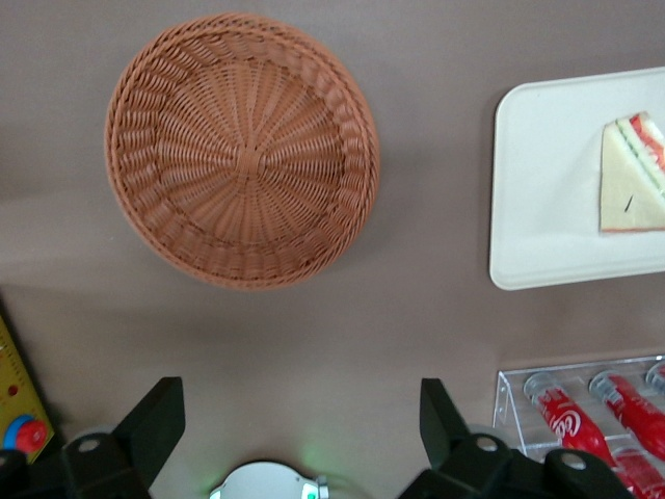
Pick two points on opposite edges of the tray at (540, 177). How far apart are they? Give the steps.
True size: about 26.8 cm
Edge pixels: (577, 78), (577, 281)
Apparent size = 281 - 78 = 203 px
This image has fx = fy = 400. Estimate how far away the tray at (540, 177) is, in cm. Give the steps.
Depth = focal length * true size / apparent size = 400 * 26.8 / 203 = 52.8 cm
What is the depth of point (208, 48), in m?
0.40
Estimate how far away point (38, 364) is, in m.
0.58
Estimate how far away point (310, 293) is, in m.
0.56
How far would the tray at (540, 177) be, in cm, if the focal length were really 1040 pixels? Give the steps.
Depth = focal length * true size / apparent size = 1040 * 26.8 / 203 = 137.3 cm
